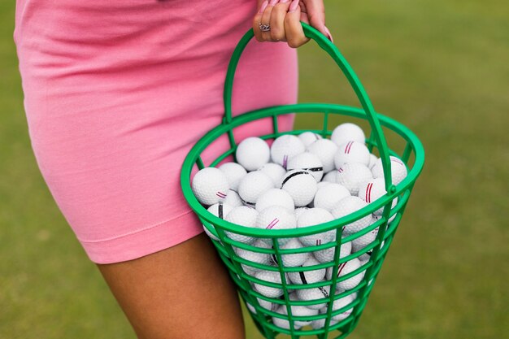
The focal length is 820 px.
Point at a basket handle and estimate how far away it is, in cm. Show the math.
Position in the image: (345, 71)
Edges: (237, 46), (385, 141)
Size in the image = √((385 − 237)² + (141 − 46)²) = 176 px
Physical size ≈ 18.5 cm
Distance from the camera = focal length × physical size / size in the image = 820 × 18.5 / 176 = 86.2 cm
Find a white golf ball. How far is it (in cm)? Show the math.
Position in the image: (350, 209)
Edges: (341, 199), (362, 228)
Size in the image = √((362 − 341)² + (228 − 199)²) = 36 px
Physical size ≈ 4.1 cm
Distance from the camera = focal length × physical size / size in the image = 820 × 4.1 / 36 = 93.4 cm
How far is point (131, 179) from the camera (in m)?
0.987
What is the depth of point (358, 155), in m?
1.033
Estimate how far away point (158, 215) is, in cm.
100.5
